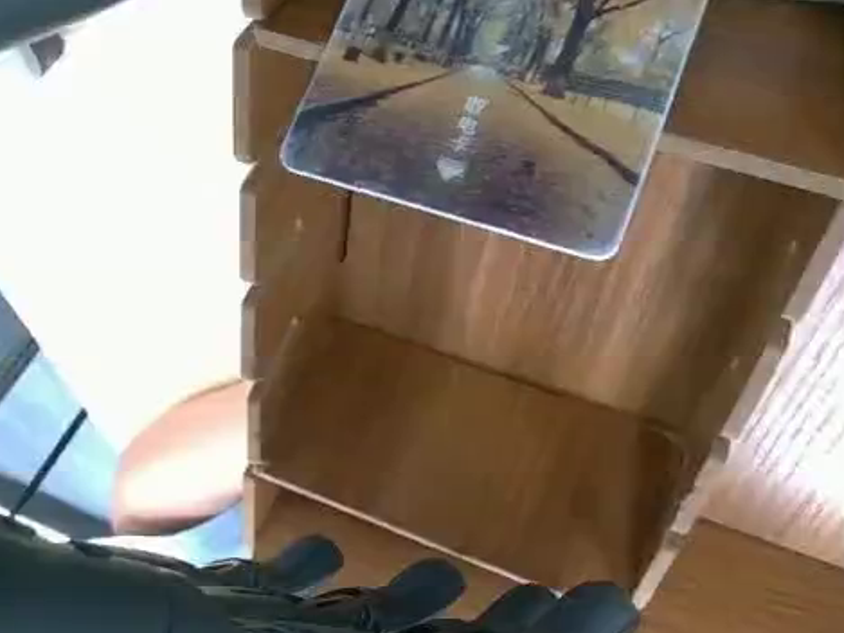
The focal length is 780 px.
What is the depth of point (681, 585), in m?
0.216
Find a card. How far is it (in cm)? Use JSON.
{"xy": [490, 98], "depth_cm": 13.5}
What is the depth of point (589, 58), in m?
0.133
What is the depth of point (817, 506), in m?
0.208
